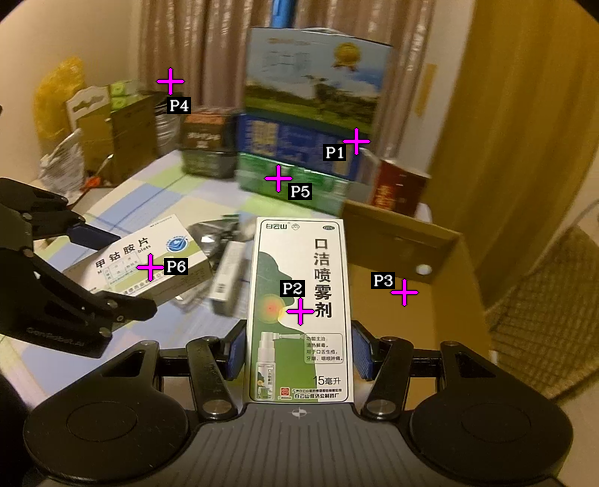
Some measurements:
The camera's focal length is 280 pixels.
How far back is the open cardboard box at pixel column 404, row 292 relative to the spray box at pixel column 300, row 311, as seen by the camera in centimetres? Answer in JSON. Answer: {"result_cm": 34.3}
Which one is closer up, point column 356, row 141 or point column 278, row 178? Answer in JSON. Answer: {"result": "point column 356, row 141"}
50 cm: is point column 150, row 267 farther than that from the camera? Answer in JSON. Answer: {"result": false}
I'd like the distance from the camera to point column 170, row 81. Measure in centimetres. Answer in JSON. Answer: {"result_cm": 149.5}
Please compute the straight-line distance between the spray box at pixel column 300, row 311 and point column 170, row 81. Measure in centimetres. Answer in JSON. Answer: {"result_cm": 202.9}
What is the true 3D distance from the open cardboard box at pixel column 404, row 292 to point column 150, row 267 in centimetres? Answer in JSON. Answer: {"result_cm": 41.7}
